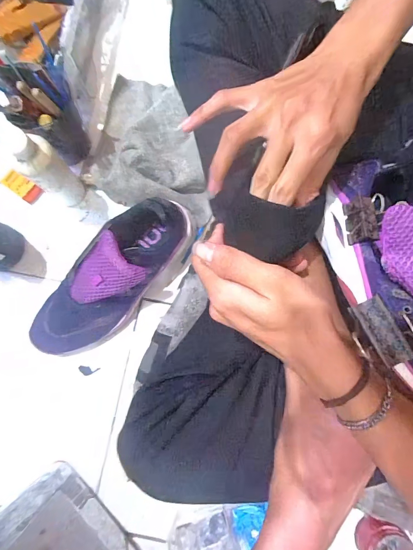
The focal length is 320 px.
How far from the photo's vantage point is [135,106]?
512 millimetres

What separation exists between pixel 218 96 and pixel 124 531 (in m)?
0.513

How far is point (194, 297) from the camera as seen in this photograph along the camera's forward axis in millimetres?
432

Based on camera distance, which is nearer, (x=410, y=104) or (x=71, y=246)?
(x=410, y=104)

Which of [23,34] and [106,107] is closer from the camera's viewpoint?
[23,34]

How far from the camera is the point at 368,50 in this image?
0.245 meters

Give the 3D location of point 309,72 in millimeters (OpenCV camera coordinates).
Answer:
(79, -156, 249)

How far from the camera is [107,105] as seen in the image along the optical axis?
1.671 feet

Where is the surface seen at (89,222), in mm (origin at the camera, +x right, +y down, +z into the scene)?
(-177, -80, 491)

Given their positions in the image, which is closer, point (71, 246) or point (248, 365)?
point (248, 365)

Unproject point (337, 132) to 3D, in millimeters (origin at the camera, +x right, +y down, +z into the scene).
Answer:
(95, -104, 234)

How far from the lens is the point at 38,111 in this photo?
0.390m

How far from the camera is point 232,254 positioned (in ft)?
0.762

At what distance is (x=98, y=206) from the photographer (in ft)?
1.619

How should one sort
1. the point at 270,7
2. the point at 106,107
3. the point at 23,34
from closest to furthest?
the point at 270,7, the point at 23,34, the point at 106,107

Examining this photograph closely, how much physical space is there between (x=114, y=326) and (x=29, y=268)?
15.8cm

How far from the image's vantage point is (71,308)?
417mm

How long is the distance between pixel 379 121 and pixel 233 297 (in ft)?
0.842

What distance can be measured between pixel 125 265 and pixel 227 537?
1.141 ft

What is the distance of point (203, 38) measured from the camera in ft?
1.067

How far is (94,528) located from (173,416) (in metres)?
0.212

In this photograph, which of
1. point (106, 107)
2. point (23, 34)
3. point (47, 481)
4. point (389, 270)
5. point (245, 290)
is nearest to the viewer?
point (245, 290)

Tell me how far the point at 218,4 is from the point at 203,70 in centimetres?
5.7
